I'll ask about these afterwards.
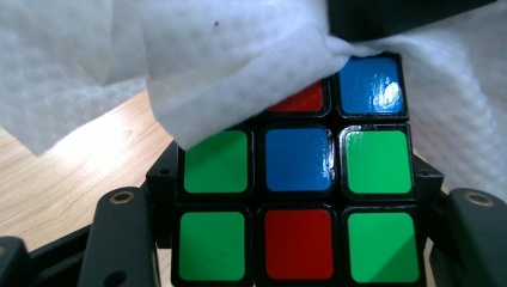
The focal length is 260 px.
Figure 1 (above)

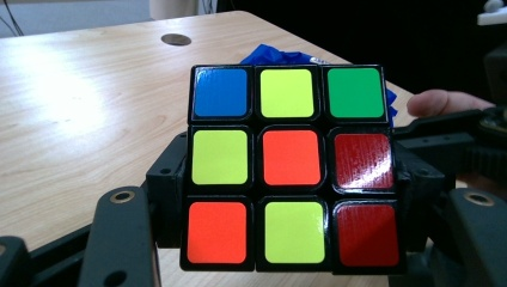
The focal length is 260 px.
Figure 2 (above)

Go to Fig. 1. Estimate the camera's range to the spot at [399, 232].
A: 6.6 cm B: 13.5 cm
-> A
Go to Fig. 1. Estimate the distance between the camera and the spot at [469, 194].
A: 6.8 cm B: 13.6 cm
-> A
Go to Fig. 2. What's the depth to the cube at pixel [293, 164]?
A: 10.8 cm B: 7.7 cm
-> B
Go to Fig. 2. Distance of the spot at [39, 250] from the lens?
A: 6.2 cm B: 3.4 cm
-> A
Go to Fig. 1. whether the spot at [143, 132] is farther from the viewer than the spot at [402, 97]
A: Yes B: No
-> A
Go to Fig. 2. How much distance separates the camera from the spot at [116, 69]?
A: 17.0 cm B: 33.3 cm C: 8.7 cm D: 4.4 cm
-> B
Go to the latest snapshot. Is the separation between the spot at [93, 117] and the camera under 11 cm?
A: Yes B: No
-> B
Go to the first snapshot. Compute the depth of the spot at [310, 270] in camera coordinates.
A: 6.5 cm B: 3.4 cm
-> A
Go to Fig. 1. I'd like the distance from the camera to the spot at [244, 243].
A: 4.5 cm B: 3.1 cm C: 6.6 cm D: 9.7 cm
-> C
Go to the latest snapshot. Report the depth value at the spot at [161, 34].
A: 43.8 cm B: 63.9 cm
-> A
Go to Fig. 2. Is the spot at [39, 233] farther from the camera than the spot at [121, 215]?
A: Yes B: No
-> A
